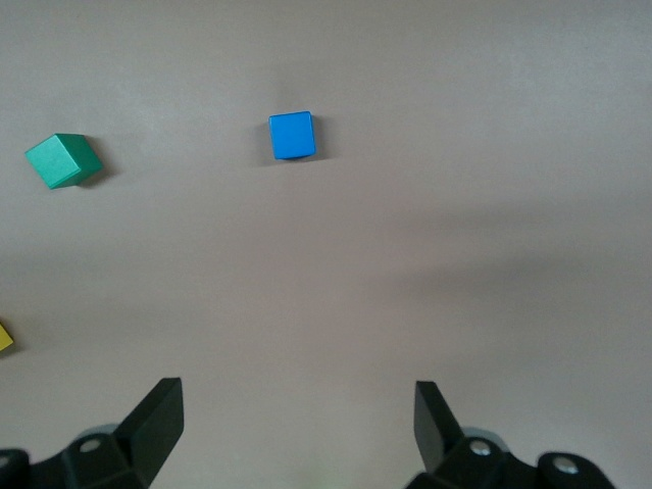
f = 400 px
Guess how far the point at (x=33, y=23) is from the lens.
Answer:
Around 47.8 centimeters.
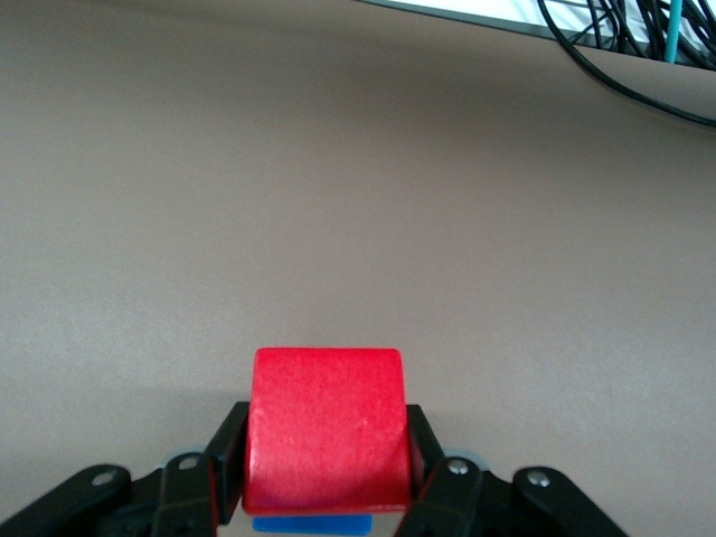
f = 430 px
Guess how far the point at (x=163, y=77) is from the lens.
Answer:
Around 29.7 centimeters.
